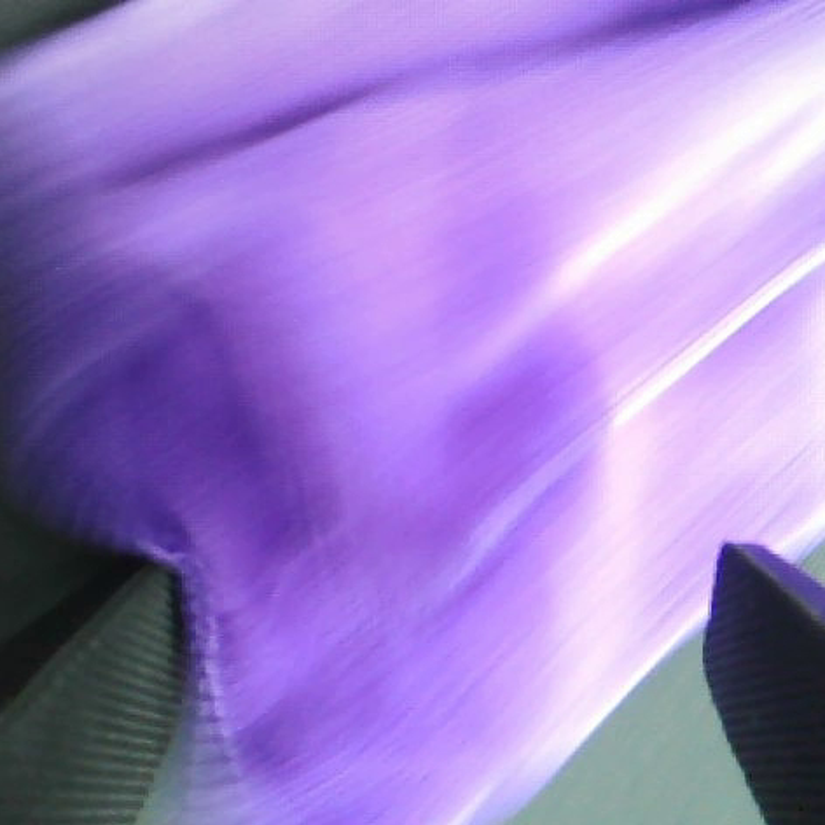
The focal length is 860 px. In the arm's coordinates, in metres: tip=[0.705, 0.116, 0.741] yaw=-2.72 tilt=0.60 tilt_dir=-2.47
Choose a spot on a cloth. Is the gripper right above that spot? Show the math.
Cloth: at (465, 383)
Where the gripper would land: (402, 578)
Offset right in the picture ≈ 0.011 m
Offset up in the picture ≈ 0.029 m
Picture right, in the arm's axes = (cos(yaw), sin(yaw)) = (cos(-2.72), sin(-2.72)) = (-0.912, -0.409)
Picture up, in the arm's axes = (-sin(yaw), cos(yaw)) = (0.409, -0.912)
Move = offset right × picture right + offset up × picture up = 0.011 × (-0.912, -0.409) + 0.029 × (0.409, -0.912) = (0.002, -0.031) m
New position = tip + move = (0.705, 0.116) + (0.002, -0.031) = (0.707, 0.085) m
Distance to move = √(0.002² + (-0.031)²) = 0.031 m
Lined up (within 0.02 m)? 0.031 ≥ 0.02, so no
